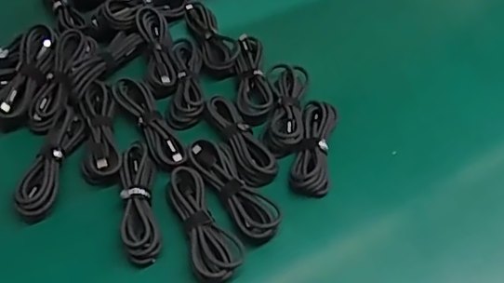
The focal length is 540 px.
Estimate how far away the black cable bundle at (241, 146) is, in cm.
49.6
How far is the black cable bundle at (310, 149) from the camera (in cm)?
50.1
